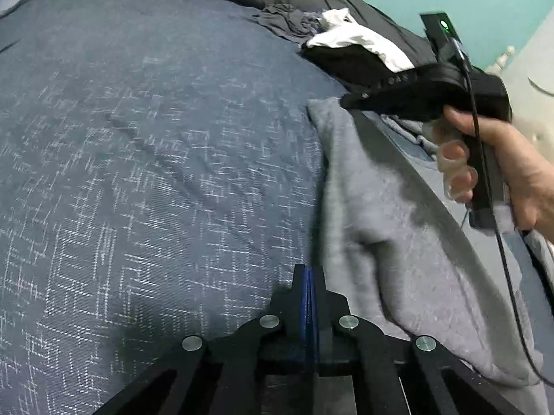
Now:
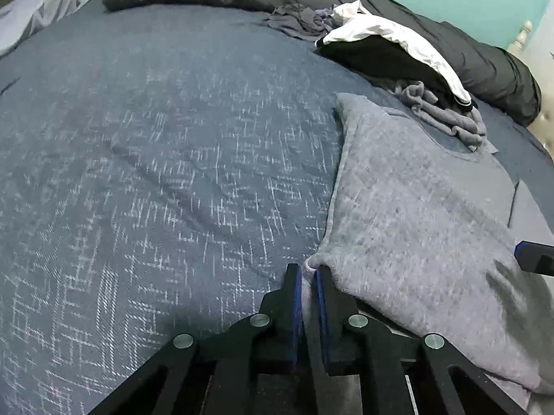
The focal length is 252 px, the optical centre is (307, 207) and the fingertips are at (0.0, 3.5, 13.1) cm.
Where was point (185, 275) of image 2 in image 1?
[177, 235]
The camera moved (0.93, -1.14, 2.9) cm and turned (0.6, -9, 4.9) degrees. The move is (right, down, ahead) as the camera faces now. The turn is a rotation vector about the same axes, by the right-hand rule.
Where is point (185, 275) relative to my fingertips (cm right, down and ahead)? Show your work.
Match in image 1: (177, 235)
Lens distortion: noticeable, but triangulation still works here
With the camera's turn undone = (177, 235) rotated by (-0.6, 9, -4.9) degrees = (226, 245)
Disparity in x = 226 − 185 = 41 px
Pixels from centre = 226 − 307 = -81 px
Depth = (focal length × move right − pixels from centre × move ahead) / disparity = (252 × 0.93 − (-81) × 2.9) / 41 = (234.36 − (-234.9)) / 41 = 469.26 / 41 = 11.4 cm
Right of the camera ≈ -6.2 cm
Down from the camera ≈ 3.5 cm
Offset = (right, down, depth) − fingertips = (-6.2, 3.5, 11.4) − (0.0, 3.5, 13.1) = (-6.2, 0.0, -1.7) cm
Would the fingertips close on that exact spot? no
